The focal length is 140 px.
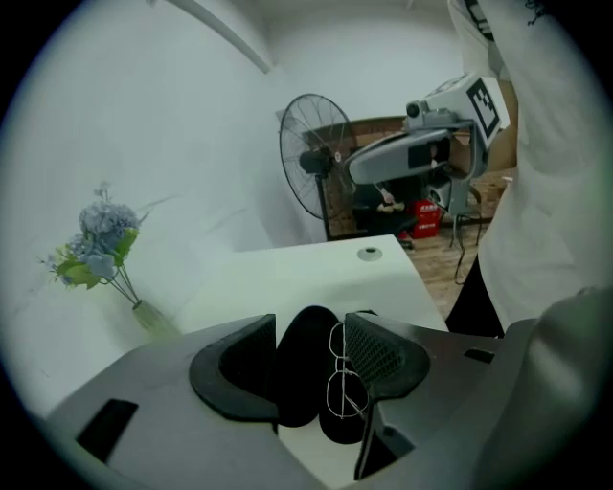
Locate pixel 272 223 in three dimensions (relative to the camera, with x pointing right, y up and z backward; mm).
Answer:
(-221, 135, -884)

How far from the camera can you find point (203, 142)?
389 mm

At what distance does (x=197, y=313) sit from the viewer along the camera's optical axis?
28.6 cm

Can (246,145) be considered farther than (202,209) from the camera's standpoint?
Yes

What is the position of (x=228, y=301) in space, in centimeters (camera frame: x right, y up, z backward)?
(-19.1, -13.8, -31.0)

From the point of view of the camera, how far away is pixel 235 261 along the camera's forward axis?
475mm

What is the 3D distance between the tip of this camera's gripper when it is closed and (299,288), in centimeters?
19.7

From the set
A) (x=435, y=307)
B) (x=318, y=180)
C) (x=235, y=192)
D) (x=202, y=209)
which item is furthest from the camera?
(x=318, y=180)

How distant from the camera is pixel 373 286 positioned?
0.833ft

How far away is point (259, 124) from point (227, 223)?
29.20 inches

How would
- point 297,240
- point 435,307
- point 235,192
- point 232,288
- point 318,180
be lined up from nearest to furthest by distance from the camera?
point 435,307
point 232,288
point 235,192
point 318,180
point 297,240

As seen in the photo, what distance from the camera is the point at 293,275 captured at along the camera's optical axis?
34.4 centimetres

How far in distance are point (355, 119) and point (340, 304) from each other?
1.387 m

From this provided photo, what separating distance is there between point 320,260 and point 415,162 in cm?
29.7

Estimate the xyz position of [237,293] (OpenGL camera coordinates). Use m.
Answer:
(-0.177, -0.122, -0.331)

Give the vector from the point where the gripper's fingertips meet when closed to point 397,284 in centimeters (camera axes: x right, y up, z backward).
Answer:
(16.0, -2.1, -12.9)

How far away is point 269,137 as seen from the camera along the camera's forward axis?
0.897 metres

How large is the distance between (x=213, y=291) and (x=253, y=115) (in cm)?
100.4

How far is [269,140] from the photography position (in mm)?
899

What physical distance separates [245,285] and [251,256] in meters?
0.146

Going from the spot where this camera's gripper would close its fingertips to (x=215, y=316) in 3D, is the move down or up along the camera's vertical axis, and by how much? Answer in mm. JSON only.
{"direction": "down", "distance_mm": 109}

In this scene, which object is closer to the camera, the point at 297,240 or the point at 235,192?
the point at 235,192

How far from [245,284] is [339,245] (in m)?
0.278

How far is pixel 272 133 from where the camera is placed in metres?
0.941

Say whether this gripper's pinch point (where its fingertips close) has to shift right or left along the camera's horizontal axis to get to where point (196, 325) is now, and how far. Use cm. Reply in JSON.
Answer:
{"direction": "left", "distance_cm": 25.9}

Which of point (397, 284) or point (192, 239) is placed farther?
point (192, 239)

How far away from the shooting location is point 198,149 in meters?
0.376
